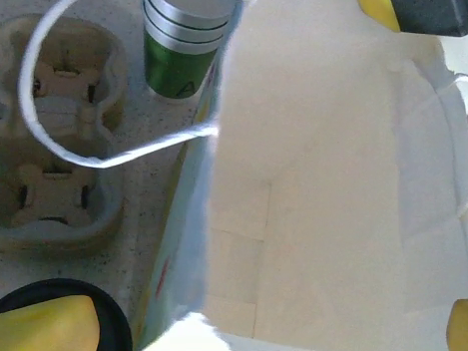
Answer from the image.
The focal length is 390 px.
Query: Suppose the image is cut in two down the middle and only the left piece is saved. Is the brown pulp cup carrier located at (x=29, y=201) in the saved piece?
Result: Yes.
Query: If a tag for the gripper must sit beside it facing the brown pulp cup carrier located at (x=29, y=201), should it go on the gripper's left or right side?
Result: Left.
